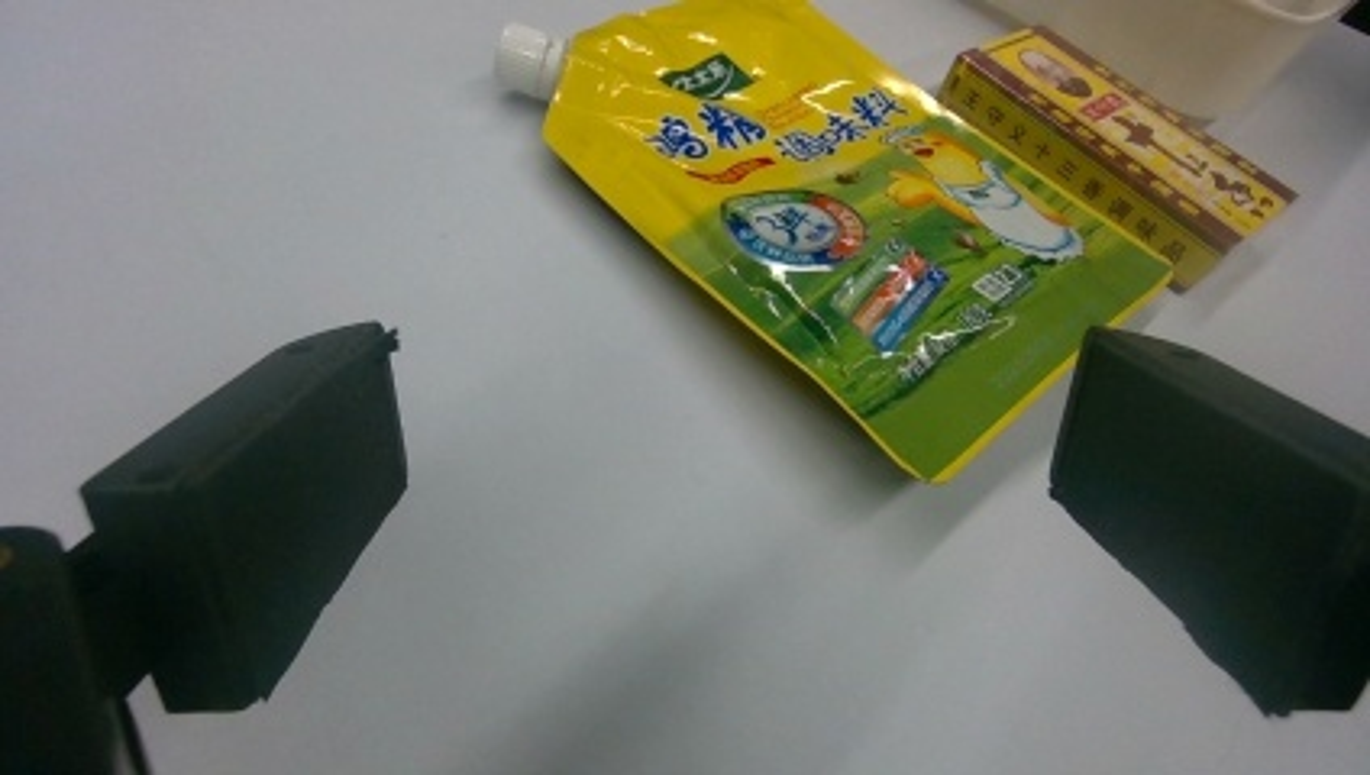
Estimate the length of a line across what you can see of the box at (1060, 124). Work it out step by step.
Physical size ~ 11.9 cm
Edge pixels: (957, 56), (1236, 242)
Size in the image = sqrt((1236 - 957)**2 + (242 - 56)**2) = 335 px
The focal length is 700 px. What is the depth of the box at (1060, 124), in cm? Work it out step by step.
Distance = focal length * physical size / size in the image = 700 * 11.9 / 335 = 24.9 cm
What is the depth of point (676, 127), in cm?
23.3
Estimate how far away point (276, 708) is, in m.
0.129
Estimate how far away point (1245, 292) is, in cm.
25.3
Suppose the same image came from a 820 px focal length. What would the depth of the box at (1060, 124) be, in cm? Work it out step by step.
Distance = focal length * physical size / size in the image = 820 * 11.9 / 335 = 29.1 cm
